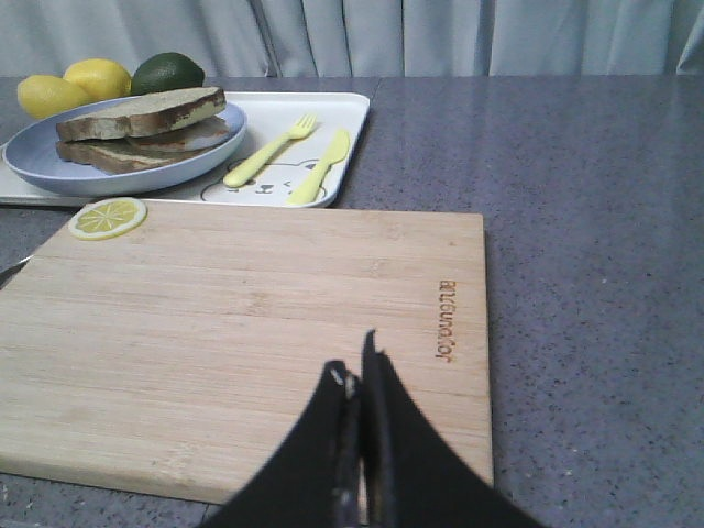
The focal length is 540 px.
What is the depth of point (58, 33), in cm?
78.7
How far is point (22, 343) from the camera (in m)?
0.33
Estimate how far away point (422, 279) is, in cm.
35.0
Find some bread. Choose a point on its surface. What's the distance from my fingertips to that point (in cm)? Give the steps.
Where the fingertips would meet: pixel (362, 400), depth ≈ 11.7 cm
Bread: pixel (150, 114), depth ≈ 45.8 cm
Ahead = object depth − fingertip depth = 45.8 − 11.7 = 34.1 cm
Right of the fingertips ≈ -17.0 cm
Down from the fingertips ≈ -14.6 cm
Total distance = √(ahead² + right² + down²) = √(34.1² + (-17.0)² + (-14.6)²) = 40.8 cm
